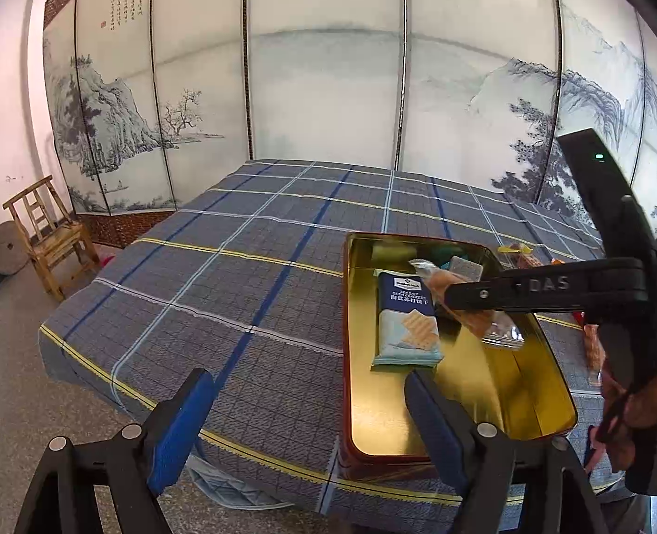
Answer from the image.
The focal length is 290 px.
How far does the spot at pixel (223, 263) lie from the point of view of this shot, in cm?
33.8 centimetres, roughly.
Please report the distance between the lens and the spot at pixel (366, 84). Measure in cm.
Its depth is about 72.7 centimetres.
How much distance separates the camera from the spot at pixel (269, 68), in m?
0.748 metres, roughly.
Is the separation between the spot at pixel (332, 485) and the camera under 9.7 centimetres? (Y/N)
N.
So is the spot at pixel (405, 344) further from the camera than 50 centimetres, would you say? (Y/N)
N.
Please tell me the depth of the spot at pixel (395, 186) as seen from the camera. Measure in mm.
The depth is 604 millimetres.
